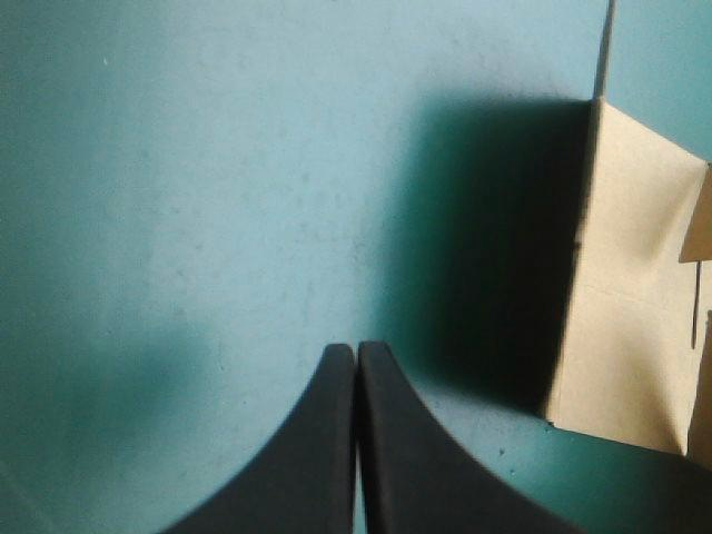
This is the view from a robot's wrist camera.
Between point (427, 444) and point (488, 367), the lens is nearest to point (427, 444).
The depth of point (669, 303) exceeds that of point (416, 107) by 5.9 centimetres.
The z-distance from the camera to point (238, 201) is 21.8 centimetres.
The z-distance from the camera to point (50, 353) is 18.3 centimetres.
